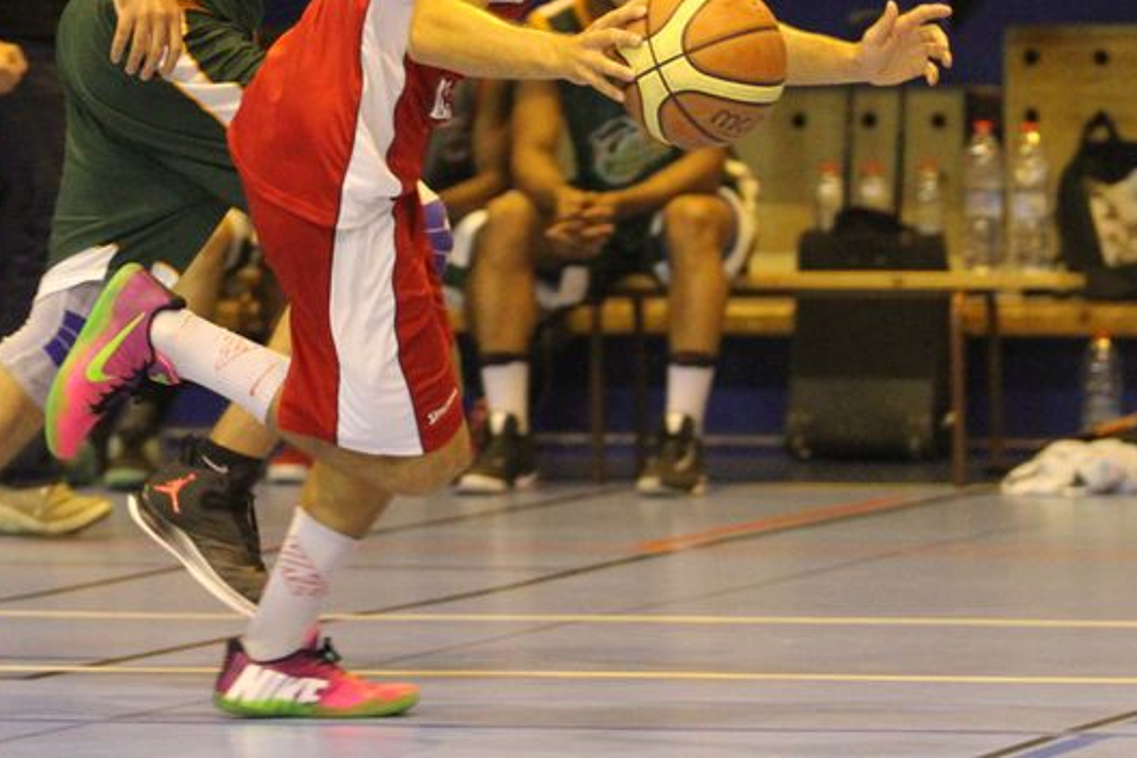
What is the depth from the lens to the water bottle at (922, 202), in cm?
1996.9
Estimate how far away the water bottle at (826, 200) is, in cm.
1990.6
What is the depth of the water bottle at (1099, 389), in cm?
1878.1
